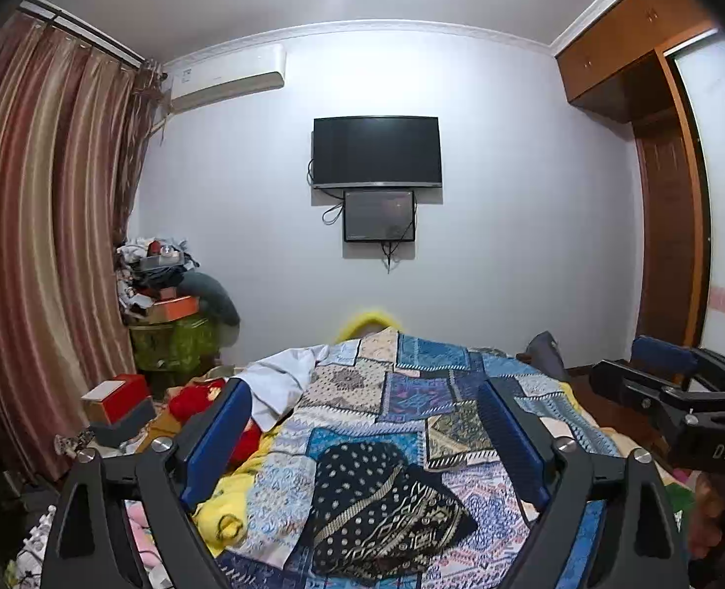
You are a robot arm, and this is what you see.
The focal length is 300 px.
the point at 433,68 camera range ... 1.58m
the point at 169,353 camera range ... 1.41m
the point at 596,298 camera range ... 1.77m
